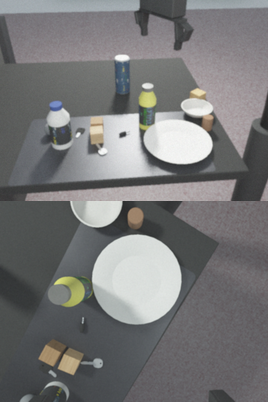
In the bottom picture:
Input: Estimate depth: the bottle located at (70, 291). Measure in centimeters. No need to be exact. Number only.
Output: 28
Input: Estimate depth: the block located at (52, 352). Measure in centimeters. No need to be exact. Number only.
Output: 39
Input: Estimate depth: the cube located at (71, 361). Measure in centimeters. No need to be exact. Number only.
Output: 39
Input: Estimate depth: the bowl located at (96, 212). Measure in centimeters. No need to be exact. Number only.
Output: 38
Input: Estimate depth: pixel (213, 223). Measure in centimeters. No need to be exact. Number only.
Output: 107
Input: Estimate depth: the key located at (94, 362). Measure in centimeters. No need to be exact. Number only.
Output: 43
